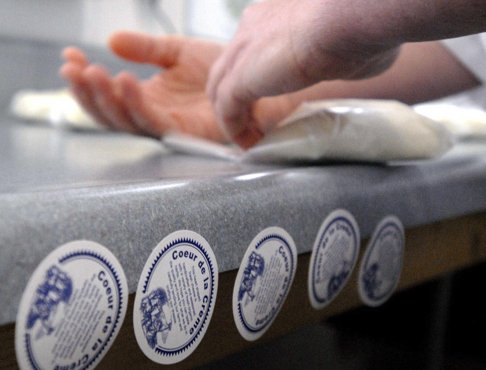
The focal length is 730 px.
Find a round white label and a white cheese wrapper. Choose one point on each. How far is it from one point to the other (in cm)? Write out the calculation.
Round white label: at (175, 297), depth ≈ 33.8 cm
White cheese wrapper: at (353, 134), depth ≈ 44.0 cm
Offset in the image plane ≈ 12.8 cm
Depth offset = 44.0 − 33.8 = 10.2 cm
Total distance = √(offset in the image plane² + depth offset²) = √(12.8² + 10.2²) = 16.4 cm
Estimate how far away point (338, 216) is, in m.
0.404
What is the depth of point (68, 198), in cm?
31.8
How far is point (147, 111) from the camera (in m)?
0.545
